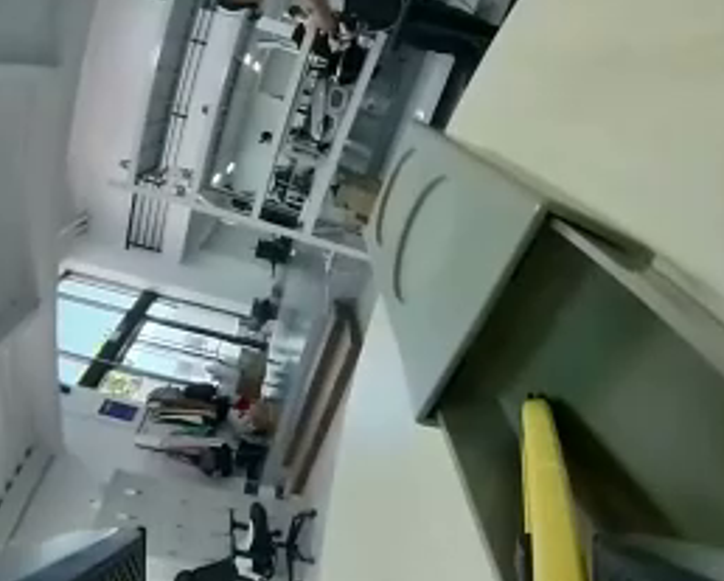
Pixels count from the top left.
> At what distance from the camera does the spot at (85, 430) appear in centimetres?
418.4 cm
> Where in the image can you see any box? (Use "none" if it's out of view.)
(444, 256)
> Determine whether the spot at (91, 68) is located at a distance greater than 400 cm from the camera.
yes
